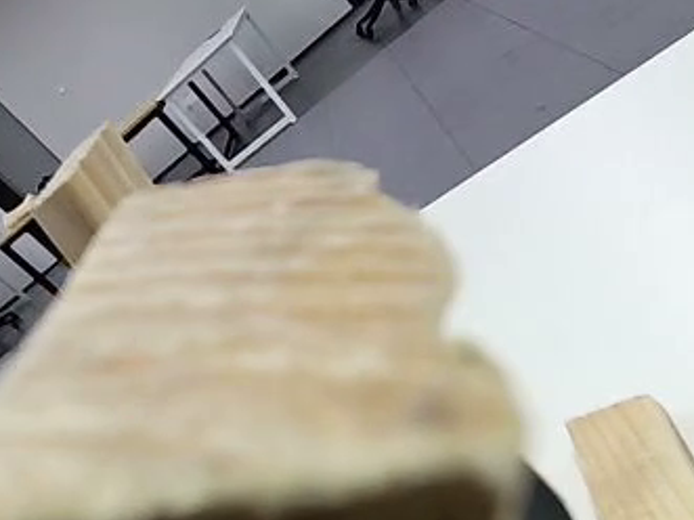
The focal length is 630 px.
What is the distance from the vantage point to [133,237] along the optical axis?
87 mm

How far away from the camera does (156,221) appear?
0.297 ft

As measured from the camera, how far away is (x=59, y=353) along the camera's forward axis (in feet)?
0.213

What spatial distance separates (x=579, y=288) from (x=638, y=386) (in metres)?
0.077

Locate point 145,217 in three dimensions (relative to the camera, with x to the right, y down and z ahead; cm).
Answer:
(-3.0, -0.6, 9.2)

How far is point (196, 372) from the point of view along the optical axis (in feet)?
0.205

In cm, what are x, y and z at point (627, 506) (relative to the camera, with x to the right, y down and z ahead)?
(9.5, 8.4, 23.1)

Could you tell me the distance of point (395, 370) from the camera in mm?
67

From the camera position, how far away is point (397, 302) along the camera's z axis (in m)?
0.078

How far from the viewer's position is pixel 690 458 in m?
0.238

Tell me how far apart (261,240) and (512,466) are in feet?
0.137

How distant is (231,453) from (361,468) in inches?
0.43

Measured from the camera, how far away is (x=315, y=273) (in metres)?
0.080

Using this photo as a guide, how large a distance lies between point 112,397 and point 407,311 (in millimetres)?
36

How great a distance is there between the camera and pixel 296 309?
0.073 meters

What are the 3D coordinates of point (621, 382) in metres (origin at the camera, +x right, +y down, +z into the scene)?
(0.125, 0.056, 0.310)

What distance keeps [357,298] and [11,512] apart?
43 mm
